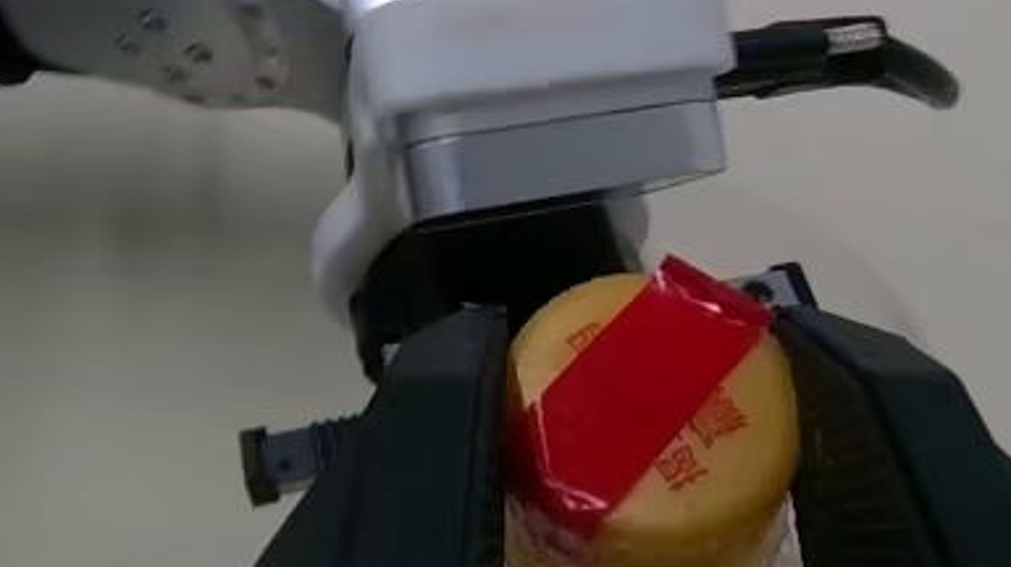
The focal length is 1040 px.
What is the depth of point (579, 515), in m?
0.082
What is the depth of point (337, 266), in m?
0.190
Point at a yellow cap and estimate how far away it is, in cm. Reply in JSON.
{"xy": [673, 552], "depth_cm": 8.2}
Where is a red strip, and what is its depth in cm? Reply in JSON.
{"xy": [657, 363], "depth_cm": 8.9}
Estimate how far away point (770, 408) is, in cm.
8.8
